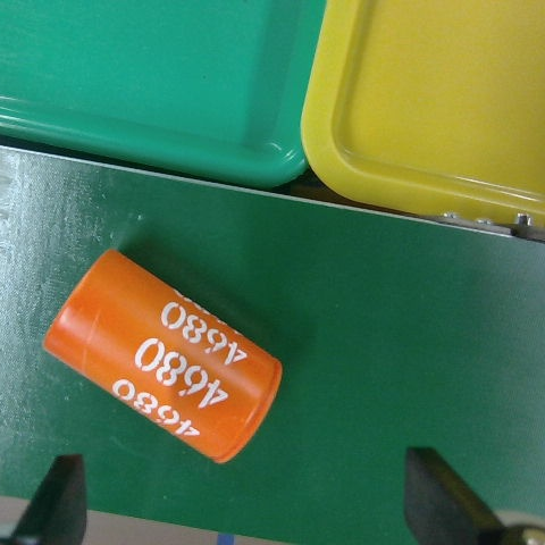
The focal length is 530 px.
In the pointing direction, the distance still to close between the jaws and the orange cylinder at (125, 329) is 3 centimetres.
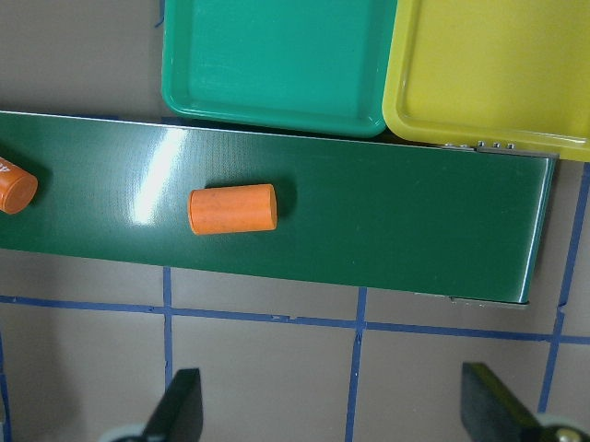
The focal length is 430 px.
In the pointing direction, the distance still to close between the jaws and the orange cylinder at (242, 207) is 26 centimetres.
